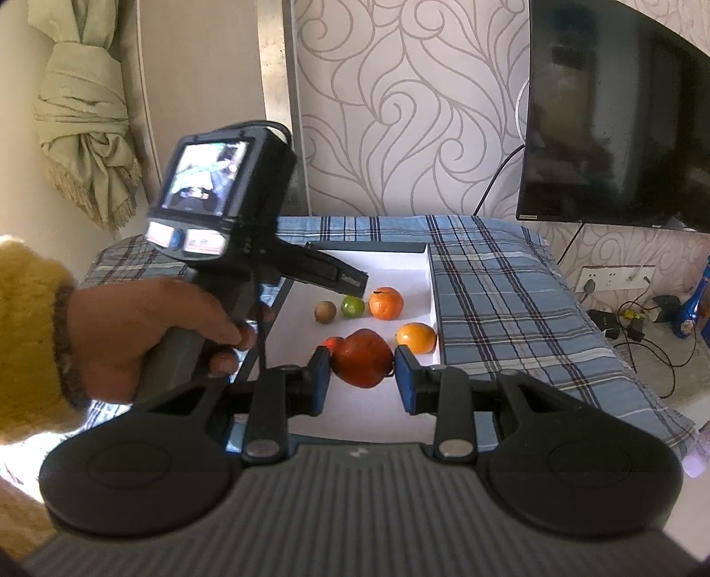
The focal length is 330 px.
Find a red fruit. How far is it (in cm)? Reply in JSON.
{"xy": [363, 359], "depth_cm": 13.0}
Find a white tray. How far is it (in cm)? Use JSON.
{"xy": [368, 415], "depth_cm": 26.3}
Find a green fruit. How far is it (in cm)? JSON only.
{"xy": [353, 307], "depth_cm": 36.3}
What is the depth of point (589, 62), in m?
0.423
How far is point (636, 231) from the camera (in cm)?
70.1
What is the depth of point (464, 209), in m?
0.710
